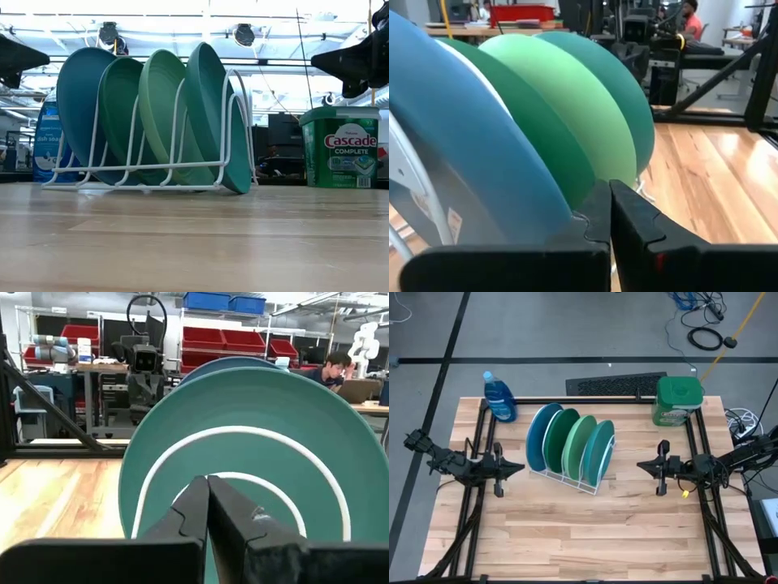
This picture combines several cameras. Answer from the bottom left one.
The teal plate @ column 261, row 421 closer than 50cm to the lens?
yep
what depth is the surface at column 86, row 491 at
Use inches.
19.6in, roughly.
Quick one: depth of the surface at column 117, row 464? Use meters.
Estimated at 0.645m.
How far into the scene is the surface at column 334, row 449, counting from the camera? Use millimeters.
The camera is 225mm from the surface at column 334, row 449.
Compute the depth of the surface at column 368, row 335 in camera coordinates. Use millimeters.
I'd estimate 2843mm.
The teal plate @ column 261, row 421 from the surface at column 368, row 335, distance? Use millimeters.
roughly 3345mm
